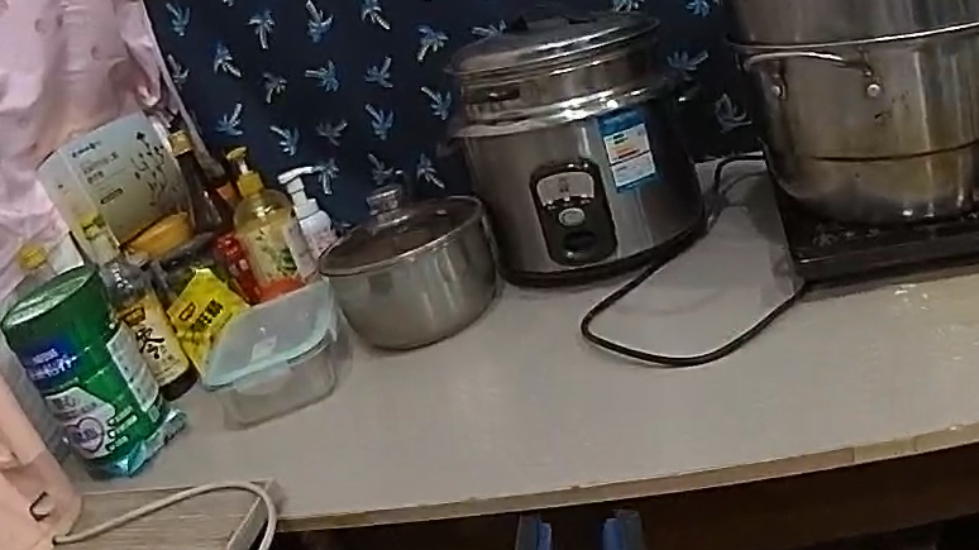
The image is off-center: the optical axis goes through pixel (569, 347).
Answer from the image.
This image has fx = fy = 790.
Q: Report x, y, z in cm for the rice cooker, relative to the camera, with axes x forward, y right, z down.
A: 73.2, -0.9, -21.0
